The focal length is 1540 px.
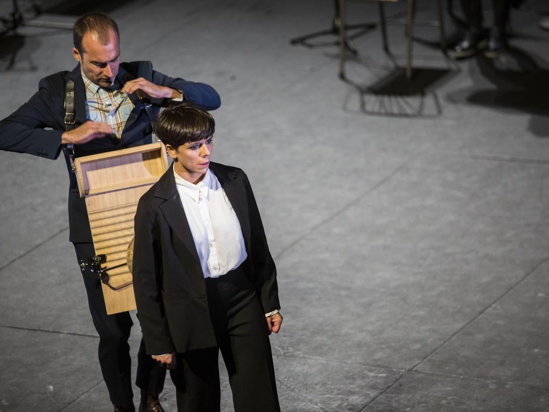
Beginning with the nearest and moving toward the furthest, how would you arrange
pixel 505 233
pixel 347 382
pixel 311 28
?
pixel 347 382
pixel 505 233
pixel 311 28

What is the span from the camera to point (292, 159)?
43.5ft

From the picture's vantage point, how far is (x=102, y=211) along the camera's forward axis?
6.54 meters

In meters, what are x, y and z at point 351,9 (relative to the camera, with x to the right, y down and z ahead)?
(0.99, -2.55, 19.92)

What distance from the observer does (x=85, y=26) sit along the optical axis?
6532mm

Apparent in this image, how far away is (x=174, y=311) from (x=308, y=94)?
9.74 m

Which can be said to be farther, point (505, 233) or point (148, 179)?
point (505, 233)

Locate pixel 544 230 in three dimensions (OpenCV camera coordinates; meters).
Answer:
(1.88, 0.17, 10.69)

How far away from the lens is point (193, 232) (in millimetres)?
5719

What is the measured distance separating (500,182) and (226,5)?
929 cm

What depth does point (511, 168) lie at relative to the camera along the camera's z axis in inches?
485

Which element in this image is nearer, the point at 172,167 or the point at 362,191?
the point at 172,167

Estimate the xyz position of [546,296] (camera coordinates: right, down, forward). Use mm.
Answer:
(1653, 553, 9358)

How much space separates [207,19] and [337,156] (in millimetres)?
6978

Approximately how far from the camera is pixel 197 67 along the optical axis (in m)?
16.9

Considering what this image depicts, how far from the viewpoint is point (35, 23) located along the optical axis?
2033 cm

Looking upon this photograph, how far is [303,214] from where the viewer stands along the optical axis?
11.7 metres

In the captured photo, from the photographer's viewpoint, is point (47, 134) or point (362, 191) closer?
point (47, 134)

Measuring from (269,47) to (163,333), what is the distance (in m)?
12.0

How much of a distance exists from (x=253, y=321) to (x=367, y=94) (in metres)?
9.56

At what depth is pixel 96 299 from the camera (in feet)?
22.9

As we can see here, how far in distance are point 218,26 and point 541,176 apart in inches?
313

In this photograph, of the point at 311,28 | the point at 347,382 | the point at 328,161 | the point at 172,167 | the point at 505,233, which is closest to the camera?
the point at 172,167
